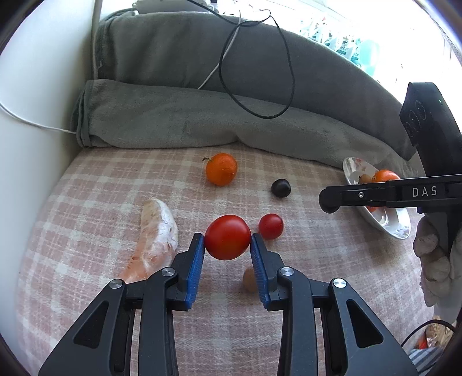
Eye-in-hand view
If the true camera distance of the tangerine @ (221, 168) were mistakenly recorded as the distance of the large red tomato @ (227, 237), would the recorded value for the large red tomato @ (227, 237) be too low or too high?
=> Too high
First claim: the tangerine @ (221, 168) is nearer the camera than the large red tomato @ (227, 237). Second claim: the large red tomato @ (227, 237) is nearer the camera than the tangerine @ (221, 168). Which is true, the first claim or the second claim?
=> The second claim
